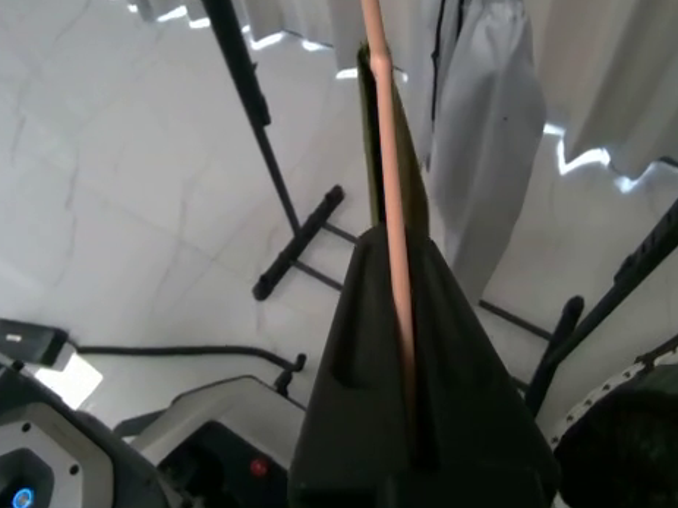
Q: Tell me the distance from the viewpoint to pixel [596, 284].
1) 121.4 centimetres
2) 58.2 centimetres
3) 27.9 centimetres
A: 1
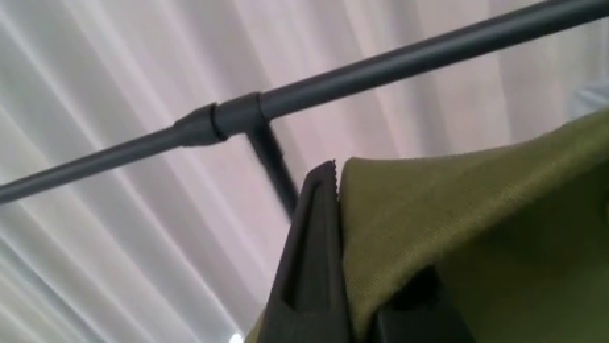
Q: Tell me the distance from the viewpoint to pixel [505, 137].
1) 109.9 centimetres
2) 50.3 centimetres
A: 1
